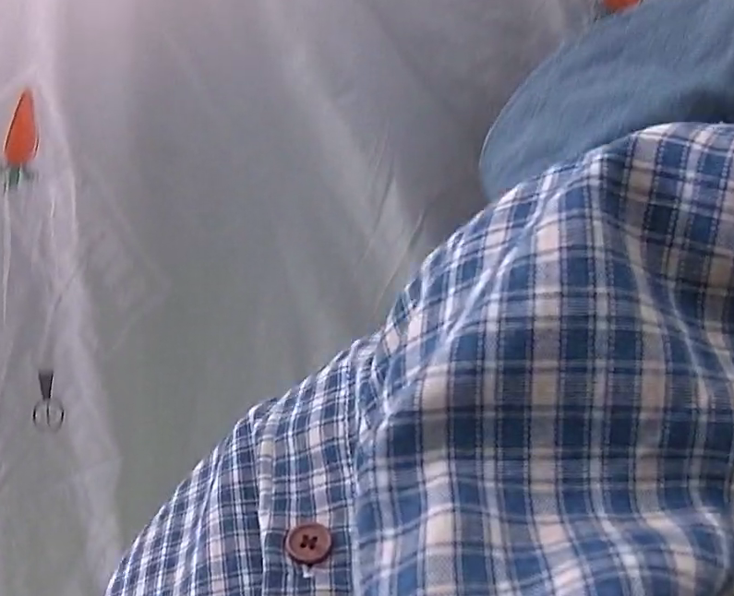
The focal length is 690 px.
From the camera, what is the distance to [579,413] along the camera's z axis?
82mm

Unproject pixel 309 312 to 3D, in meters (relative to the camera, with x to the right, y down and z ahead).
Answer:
(-0.051, 0.012, 0.611)

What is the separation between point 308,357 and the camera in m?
0.619

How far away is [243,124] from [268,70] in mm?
49

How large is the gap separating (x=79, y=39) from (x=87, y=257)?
0.181 metres

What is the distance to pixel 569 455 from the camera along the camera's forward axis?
0.081 metres

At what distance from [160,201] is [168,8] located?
0.162 meters

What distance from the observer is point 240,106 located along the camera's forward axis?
559 millimetres

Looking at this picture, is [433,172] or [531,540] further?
[433,172]

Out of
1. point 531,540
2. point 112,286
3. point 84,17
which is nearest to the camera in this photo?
point 531,540

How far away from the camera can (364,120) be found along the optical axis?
0.577 meters

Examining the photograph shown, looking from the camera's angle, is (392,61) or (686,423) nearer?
(686,423)

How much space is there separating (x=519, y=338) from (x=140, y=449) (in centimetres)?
57.7

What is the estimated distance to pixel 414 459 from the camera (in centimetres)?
8.4

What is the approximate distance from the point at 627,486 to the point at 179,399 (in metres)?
0.562

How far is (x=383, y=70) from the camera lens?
572 mm

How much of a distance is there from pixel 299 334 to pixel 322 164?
150 mm

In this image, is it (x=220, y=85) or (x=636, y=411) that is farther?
(x=220, y=85)

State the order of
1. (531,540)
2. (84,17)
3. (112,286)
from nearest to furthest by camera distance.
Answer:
1. (531,540)
2. (84,17)
3. (112,286)

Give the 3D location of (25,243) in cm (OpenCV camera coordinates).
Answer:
(-28.5, -5.6, 52.7)

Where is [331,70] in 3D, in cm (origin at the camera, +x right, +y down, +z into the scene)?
(-3.4, -19.4, 56.6)

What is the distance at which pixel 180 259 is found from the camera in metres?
0.574

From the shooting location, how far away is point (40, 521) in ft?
1.922
